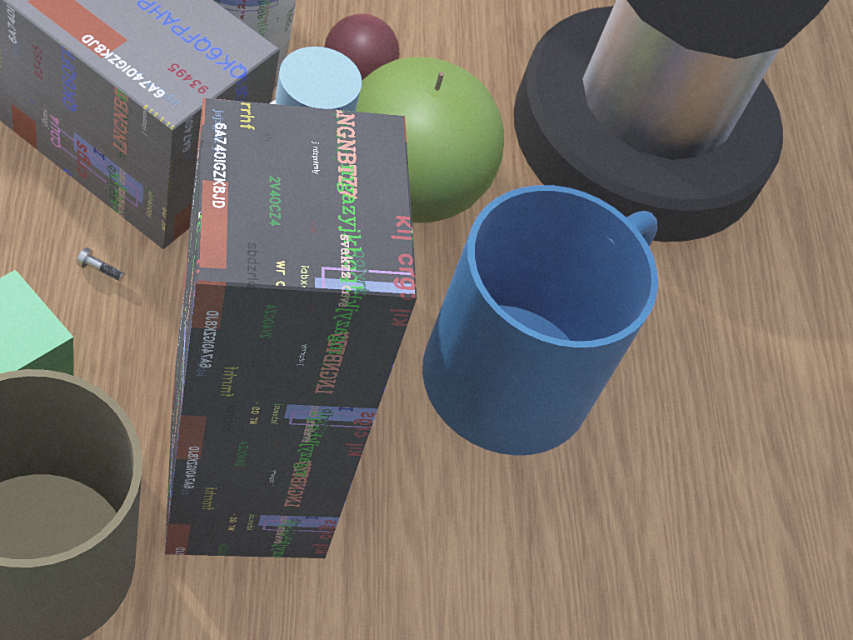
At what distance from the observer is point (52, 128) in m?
0.655

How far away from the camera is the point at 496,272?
25.71 inches

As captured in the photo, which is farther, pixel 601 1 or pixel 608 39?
pixel 601 1

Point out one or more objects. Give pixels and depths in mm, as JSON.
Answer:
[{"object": "mug", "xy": [552, 291], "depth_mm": 663}, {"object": "box", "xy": [285, 322], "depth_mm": 435}]

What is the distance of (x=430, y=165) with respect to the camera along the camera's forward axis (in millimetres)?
646

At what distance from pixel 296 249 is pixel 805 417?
350mm

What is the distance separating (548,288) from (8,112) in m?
0.274

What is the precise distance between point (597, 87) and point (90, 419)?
31.8 cm

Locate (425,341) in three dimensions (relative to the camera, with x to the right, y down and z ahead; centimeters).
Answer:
(-0.1, 1.0, 66.4)

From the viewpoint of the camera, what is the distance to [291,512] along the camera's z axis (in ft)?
1.813

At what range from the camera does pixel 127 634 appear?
55.9 cm

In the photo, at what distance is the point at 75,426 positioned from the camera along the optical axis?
54.6 cm

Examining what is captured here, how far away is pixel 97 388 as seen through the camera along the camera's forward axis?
0.520 m

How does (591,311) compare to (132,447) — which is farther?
(591,311)

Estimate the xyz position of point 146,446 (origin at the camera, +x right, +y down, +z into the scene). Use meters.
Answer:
(-0.122, 0.055, 0.605)

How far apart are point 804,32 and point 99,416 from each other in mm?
516

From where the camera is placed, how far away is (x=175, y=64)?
1.999ft

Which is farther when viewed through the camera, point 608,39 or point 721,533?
point 608,39
